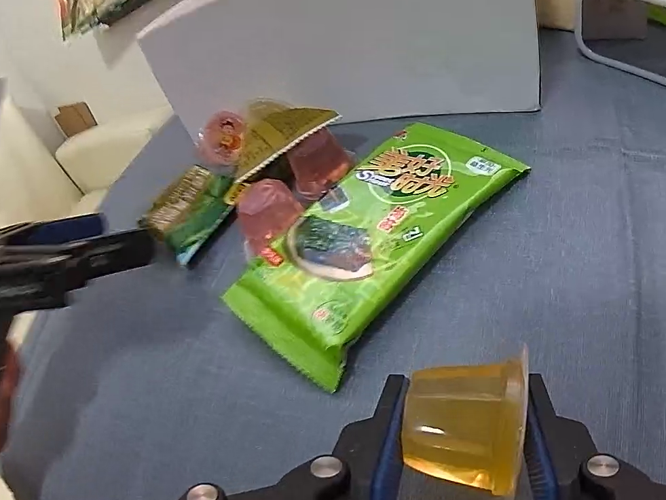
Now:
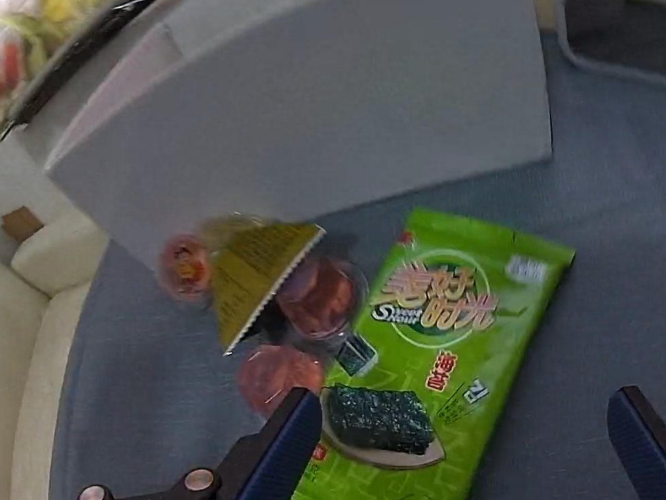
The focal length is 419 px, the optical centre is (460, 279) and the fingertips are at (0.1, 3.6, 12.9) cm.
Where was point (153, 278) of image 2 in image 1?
[196, 143]
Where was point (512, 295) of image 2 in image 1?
[466, 180]
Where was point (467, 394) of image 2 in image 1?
[406, 235]
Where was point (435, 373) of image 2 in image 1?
[388, 219]
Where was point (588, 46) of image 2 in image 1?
[603, 47]
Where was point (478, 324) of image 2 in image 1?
[432, 193]
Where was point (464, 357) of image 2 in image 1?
[413, 213]
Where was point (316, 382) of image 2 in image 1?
[296, 213]
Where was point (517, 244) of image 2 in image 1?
[485, 153]
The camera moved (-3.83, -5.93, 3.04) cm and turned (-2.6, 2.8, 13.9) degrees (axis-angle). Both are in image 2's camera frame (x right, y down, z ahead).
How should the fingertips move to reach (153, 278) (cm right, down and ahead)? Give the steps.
Match in image 1: (196, 143)
Lens distortion: too large to triangulate
Depth by eye ≈ 24.0 cm
Right of the camera ≈ -22.0 cm
Down from the camera ≈ -0.1 cm
Offset = (right, down, depth) − fingertips = (-22.0, -0.1, 24.0) − (0.1, 3.6, 12.9) = (-22.1, -3.7, 11.1) cm
Is that point where the fingertips would close? no
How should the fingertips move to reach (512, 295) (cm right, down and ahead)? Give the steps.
Match in image 1: (466, 180)
Lens distortion: small
Corrected for the turn = (466, 180) rotated by (2.6, -2.8, -13.9) degrees = (419, 164)
Shift in y = 164 − 295 = -131 px
Pixels from centre = 164 − 279 = -115 px
Depth = (focal length × move down − pixels from centre × move ahead) / shift = (419 × (-5.93) − (-115) × 3.04) / (-131) = (-2484.67 − (-349.6)) / (-131) = -2135.07 / (-131) = 16.3 cm
Right of the camera = (x − centre x) × depth / focal length = (512 − 460) × 16.3 / 419 = 2.0 cm
Down from the camera = (y − centre y) × depth / focal length = (295 − 279) × 16.3 / 419 = 0.6 cm
Offset = (right, down, depth) − fingertips = (2.0, 0.6, 16.3) − (0.1, 3.6, 12.9) = (1.9, -3.0, 3.4) cm
Is that point where the fingertips would close? no
